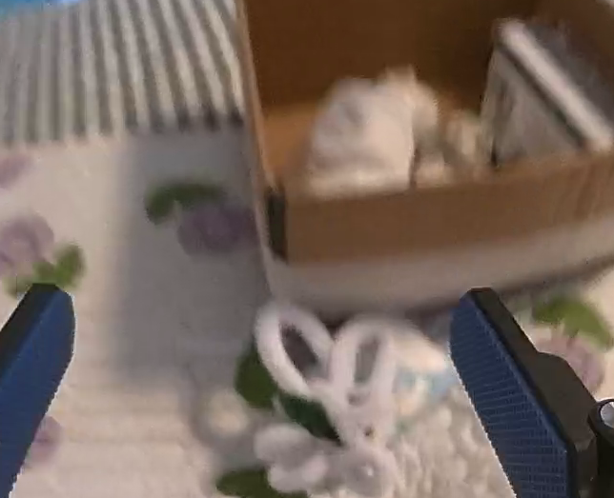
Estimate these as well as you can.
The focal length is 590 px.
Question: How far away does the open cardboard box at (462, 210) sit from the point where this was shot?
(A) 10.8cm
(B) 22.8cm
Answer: B

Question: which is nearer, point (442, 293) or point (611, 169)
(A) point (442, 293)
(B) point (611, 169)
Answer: B

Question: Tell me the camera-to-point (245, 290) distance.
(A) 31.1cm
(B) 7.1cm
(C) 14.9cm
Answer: A

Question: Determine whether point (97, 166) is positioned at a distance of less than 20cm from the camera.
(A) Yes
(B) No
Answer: B

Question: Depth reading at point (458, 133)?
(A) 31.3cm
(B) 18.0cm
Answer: A

